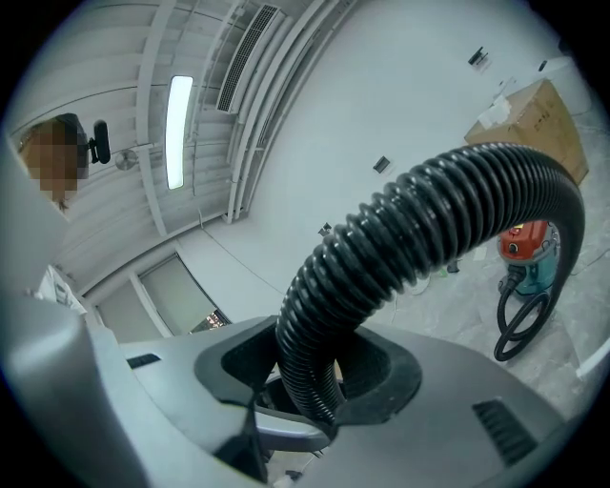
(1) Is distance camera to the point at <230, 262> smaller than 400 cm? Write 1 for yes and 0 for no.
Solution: 1
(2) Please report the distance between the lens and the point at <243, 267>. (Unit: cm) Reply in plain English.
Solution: The camera is separated from the point at <243, 267> by 227.9 cm.
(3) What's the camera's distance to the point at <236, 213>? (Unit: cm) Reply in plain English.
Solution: Along the camera's viewing axis, the point at <236, 213> is 251.5 cm out.
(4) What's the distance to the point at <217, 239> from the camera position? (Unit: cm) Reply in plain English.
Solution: Seen from the camera, the point at <217, 239> lies at a depth of 230.5 cm.
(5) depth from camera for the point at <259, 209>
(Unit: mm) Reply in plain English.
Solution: In camera coordinates, the point at <259, 209> has a depth of 2617 mm.
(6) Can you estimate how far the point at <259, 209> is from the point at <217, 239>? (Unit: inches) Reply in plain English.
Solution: A straight line from the point at <217, 239> to the point at <259, 209> would be 37.2 in long.
